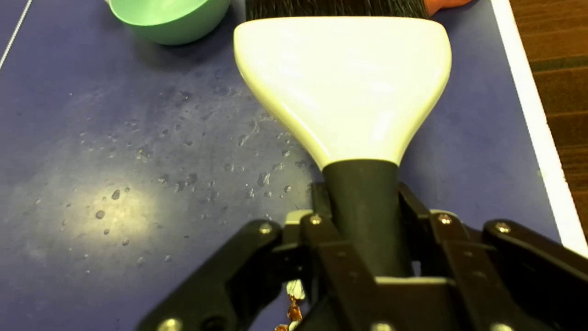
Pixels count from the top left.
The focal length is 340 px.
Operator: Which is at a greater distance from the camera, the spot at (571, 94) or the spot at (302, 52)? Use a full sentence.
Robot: Between the spot at (302, 52) and the spot at (571, 94), the one that lies farther from the camera is the spot at (571, 94).
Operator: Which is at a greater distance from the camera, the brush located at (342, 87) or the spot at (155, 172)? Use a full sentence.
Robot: Between the spot at (155, 172) and the brush located at (342, 87), the one that lies farther from the camera is the spot at (155, 172).
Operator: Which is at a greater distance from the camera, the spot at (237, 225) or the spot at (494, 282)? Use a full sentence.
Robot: Between the spot at (494, 282) and the spot at (237, 225), the one that lies farther from the camera is the spot at (237, 225).
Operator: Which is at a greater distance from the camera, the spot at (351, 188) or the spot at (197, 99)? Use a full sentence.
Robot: Between the spot at (197, 99) and the spot at (351, 188), the one that lies farther from the camera is the spot at (197, 99).
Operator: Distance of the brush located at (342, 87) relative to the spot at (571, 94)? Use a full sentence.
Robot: From the spot at (571, 94) to the brush located at (342, 87) it is 124.4 cm.
